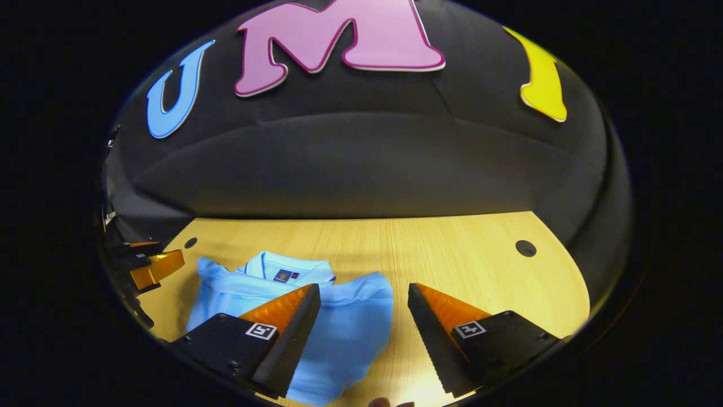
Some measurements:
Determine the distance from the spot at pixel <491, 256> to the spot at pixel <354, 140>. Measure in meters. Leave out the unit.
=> 0.350
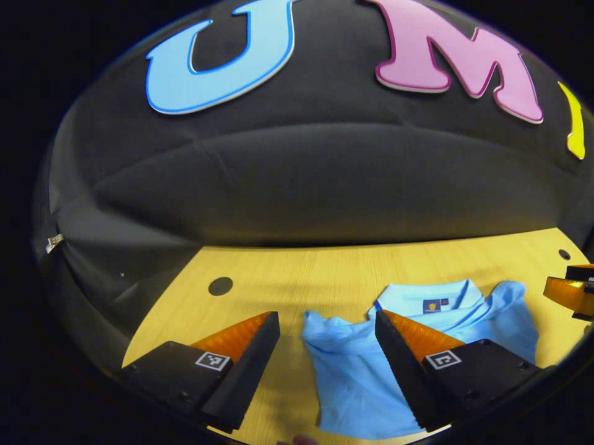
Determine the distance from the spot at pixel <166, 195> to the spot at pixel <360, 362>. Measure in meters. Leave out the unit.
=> 0.458
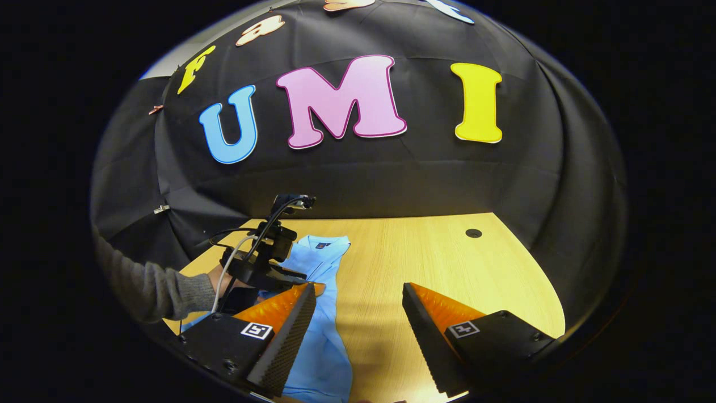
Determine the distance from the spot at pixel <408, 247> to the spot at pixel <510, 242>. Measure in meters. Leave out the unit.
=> 0.315
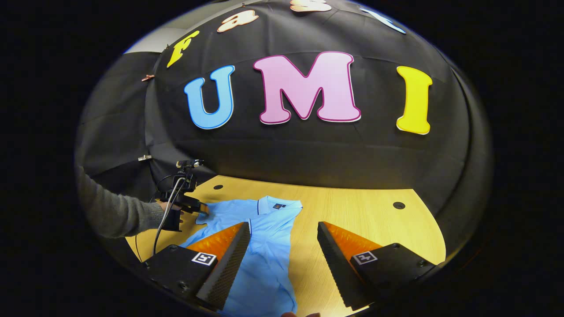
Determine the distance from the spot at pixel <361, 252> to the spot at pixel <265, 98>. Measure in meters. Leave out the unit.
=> 0.564
